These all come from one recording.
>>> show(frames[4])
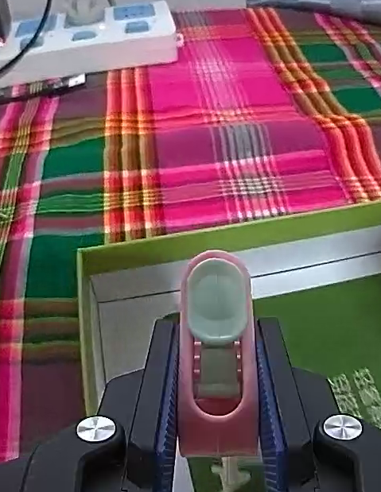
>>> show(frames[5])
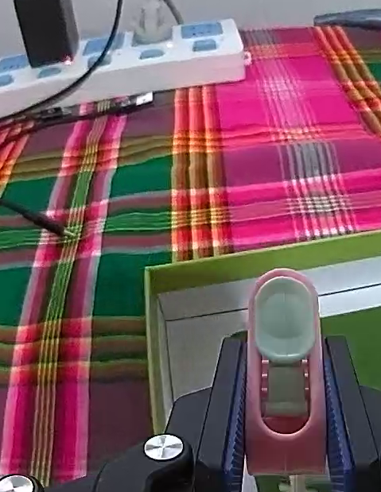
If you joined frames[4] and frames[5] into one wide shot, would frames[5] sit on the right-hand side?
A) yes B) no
B) no
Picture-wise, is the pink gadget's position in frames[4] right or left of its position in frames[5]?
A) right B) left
B) left
